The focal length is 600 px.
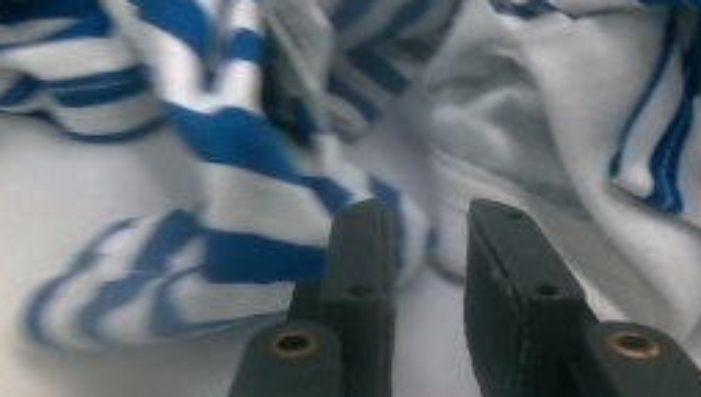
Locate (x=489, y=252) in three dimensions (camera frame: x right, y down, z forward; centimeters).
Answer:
(2.0, 0.8, 8.4)

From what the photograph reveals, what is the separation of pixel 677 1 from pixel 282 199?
0.076m

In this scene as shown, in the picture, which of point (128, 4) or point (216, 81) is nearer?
point (216, 81)

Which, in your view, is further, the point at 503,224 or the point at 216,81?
the point at 216,81

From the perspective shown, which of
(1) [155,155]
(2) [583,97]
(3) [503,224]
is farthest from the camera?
(1) [155,155]

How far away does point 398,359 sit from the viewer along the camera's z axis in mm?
133

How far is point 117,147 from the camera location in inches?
6.82

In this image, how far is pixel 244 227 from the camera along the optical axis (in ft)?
0.346

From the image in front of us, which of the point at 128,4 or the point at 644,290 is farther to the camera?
the point at 128,4

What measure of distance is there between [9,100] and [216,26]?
0.082 metres

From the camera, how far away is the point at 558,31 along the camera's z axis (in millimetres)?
108

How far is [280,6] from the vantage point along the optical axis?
0.433ft

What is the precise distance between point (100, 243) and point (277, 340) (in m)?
0.086

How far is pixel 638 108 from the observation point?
0.109 m

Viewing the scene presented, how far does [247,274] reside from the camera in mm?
109

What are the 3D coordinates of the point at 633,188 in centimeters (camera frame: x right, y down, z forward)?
(5.3, -0.2, 11.0)

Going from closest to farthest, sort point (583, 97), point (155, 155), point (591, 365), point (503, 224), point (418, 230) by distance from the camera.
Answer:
point (591, 365) → point (503, 224) → point (583, 97) → point (418, 230) → point (155, 155)

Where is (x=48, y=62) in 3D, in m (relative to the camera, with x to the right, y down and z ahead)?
(-0.080, -0.036, 0.162)

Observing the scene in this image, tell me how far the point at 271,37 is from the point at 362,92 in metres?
0.044

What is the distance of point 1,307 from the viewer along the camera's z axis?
140 mm

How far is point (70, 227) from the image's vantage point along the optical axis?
0.508 feet

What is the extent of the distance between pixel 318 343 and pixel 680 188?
0.263ft

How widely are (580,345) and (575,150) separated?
0.053 metres
